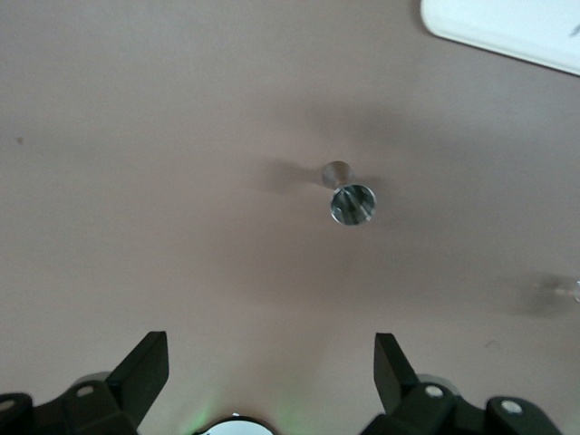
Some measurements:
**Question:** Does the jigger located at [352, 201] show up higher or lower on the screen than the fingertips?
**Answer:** higher

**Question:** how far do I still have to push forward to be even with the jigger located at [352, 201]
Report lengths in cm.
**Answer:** 20.9 centimetres

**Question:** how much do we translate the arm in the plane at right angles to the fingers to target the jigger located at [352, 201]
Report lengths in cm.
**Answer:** 7.2 centimetres to the right; 6.5 centimetres up

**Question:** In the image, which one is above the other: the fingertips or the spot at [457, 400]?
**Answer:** the fingertips

